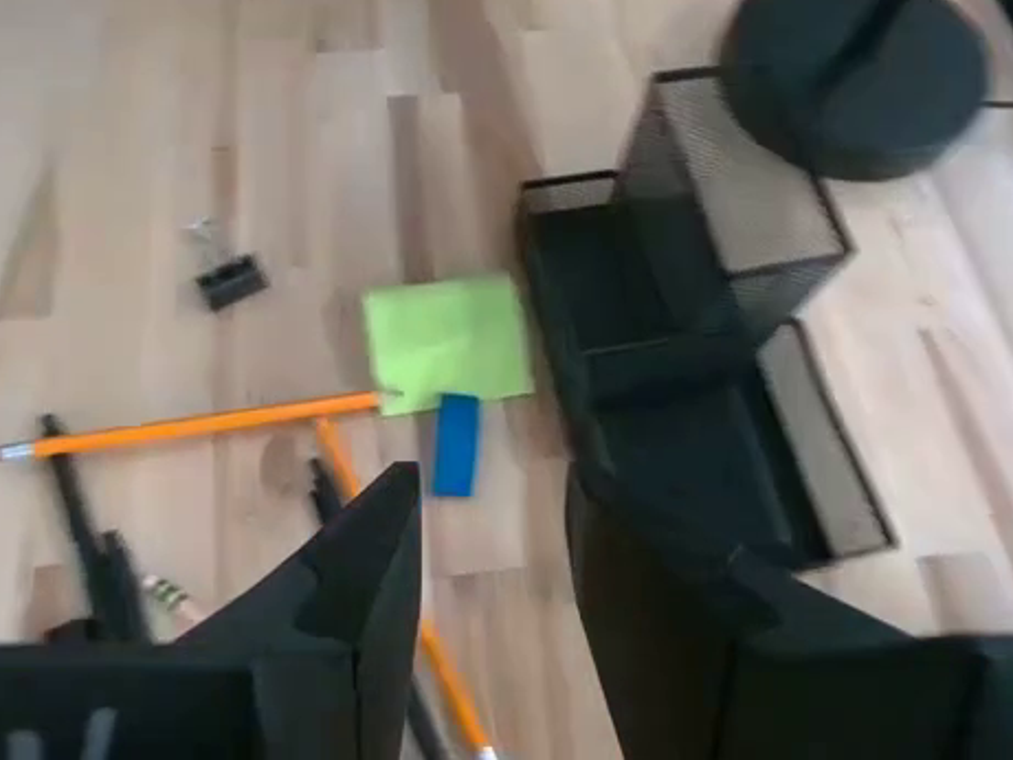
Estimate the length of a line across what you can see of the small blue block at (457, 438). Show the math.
True size ≈ 4.7 cm
Edges: (453, 494), (461, 396)
Size in the image = √((461 − 453)² + (494 − 396)²) = 98 px
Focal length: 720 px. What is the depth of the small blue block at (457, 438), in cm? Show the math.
Distance from the camera = focal length × true size / size in the image = 720 × 4.7 / 98 = 34.5 cm
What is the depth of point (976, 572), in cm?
32.2
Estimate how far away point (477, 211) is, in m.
0.396
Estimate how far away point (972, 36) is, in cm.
41.7
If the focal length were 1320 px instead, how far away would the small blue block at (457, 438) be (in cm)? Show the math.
Distance from the camera = focal length × true size / size in the image = 1320 × 4.7 / 98 = 63.3 cm
